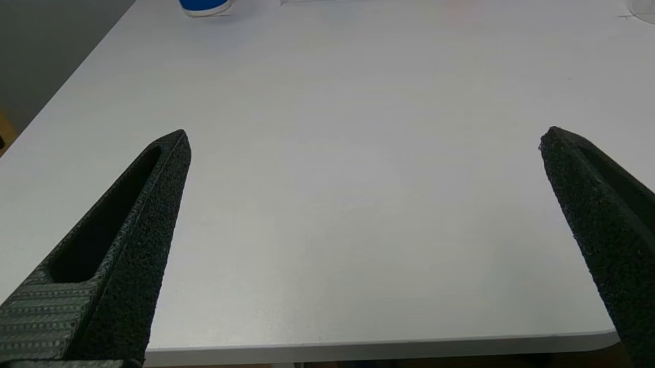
> Which one's further back, the spot at pixel (486, 214) or the spot at pixel (78, 73)?
The spot at pixel (78, 73).
> Give the depth of the spot at pixel (481, 213) relative to the camera.
0.270 m.
> For the spot at pixel (504, 207) and the spot at pixel (133, 135), which is farther from the camera?
The spot at pixel (133, 135).
> depth of the spot at pixel (353, 202)
0.287 m.
